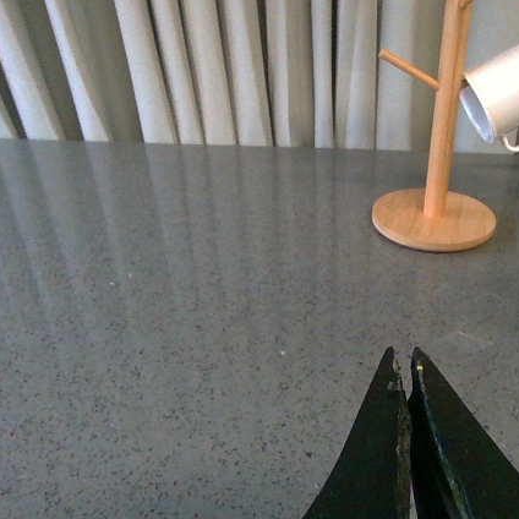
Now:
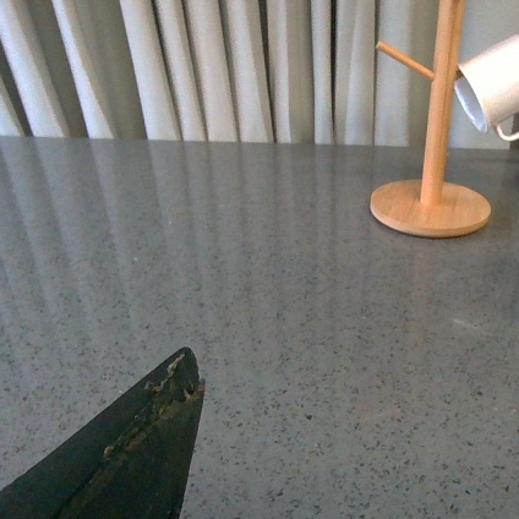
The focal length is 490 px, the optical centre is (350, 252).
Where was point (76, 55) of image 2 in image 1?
[70, 57]
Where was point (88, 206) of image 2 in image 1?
[82, 216]
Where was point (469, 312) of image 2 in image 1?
[474, 336]
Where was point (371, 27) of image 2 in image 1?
[373, 30]
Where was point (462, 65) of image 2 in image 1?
[467, 74]
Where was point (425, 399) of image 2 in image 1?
hidden
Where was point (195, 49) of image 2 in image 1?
[192, 51]
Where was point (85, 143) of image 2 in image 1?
[80, 147]
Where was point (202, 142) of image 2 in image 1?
[200, 146]
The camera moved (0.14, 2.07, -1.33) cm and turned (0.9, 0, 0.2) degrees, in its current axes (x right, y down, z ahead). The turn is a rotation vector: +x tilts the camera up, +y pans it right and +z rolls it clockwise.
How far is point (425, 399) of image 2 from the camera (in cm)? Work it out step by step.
Same point in image 1: hidden, so can't triangulate
Depth ~ 29.0 cm
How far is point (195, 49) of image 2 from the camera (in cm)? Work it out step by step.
Same point in image 1: (192, 51)
Lens distortion: small
Without the rotation = (192, 51) rotated by (-0.9, 0, -0.2) degrees = (192, 60)
Disparity in y = 60 - 49 = 11 px
Pixels from centre = 60 - 252 = -192 px
Depth = (focal length * move down - pixels from centre * move ahead) / disparity = (490 * 2.07 - (-192) * (-1.33)) / 11 = (1014.3 - 255.36) / 11 = 758.94 / 11 = 69.0 cm
